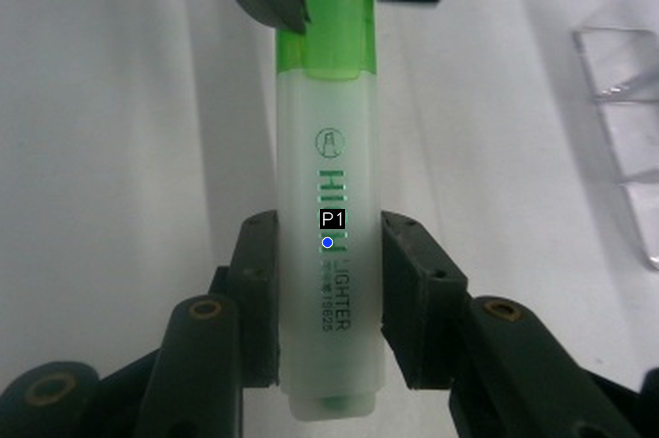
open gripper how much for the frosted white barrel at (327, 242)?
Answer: 2.0 centimeters.
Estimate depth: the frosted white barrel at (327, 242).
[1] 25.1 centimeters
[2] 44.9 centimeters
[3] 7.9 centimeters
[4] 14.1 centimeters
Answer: 3
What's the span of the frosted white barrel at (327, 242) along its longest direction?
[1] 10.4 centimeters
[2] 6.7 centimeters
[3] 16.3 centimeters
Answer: 2
